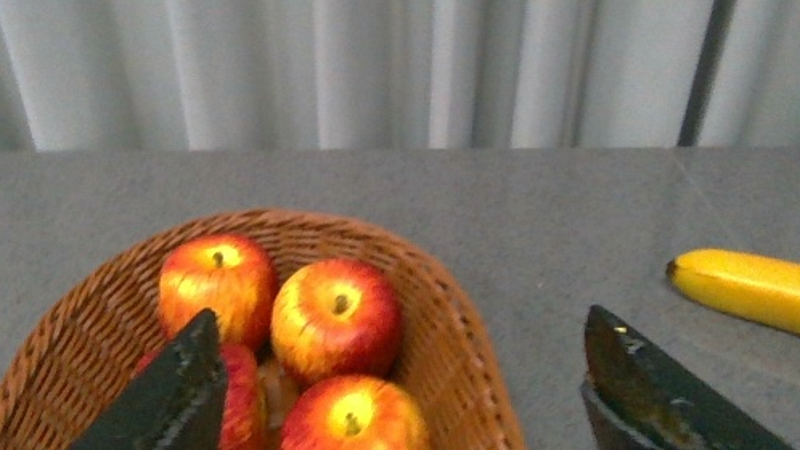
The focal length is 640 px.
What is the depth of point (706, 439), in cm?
7.0
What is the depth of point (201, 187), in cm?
58.9
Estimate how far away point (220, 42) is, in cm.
60.2
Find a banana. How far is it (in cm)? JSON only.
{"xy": [799, 299], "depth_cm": 38.9}
